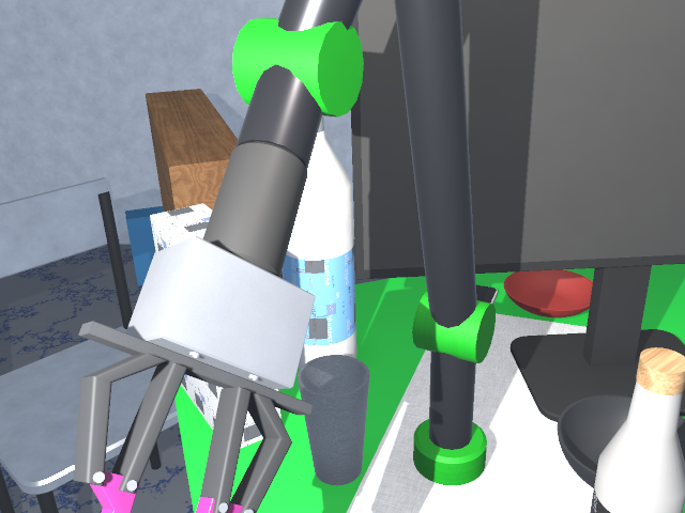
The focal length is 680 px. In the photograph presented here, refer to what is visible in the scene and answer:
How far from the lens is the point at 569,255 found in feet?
2.41

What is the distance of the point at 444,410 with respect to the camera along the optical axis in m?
0.64

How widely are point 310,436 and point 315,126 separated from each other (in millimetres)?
358

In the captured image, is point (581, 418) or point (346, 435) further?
point (581, 418)

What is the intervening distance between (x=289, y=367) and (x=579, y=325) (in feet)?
2.22

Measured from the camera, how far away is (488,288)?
100.9cm

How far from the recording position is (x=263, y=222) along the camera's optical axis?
35.1 centimetres

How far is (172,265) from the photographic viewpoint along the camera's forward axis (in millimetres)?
329

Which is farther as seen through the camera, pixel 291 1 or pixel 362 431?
pixel 362 431

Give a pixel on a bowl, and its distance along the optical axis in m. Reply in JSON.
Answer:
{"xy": [549, 292], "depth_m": 0.998}

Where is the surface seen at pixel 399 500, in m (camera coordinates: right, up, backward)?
(0.054, -0.232, -0.642)

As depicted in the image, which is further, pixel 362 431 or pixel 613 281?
pixel 613 281

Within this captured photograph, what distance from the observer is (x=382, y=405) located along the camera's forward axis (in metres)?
0.78

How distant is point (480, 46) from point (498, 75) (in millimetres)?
34

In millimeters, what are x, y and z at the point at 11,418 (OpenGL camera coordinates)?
(-682, -334, -1418)

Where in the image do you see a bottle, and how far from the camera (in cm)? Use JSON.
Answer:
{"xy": [325, 254], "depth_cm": 77.5}

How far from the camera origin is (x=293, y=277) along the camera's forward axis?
796mm

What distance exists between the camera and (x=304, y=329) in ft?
1.17

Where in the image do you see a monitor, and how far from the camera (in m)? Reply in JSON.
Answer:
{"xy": [605, 160], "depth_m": 0.691}

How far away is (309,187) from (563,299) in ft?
1.47
